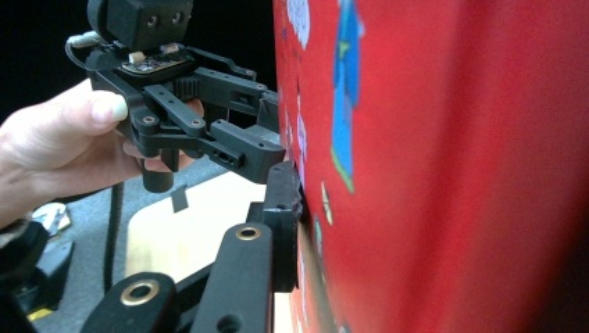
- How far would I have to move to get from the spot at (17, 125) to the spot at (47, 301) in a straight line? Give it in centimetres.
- Around 120.4 centimetres, point to point.
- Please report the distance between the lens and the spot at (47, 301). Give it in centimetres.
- It's 106.0 centimetres away.
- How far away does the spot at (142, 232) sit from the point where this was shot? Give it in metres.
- Looks like 0.374 metres.
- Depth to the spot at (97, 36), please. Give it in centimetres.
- It's about 17.4 centimetres away.
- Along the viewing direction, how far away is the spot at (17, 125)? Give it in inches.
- Estimated at 8.1 inches.
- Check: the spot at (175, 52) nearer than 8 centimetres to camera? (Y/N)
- N
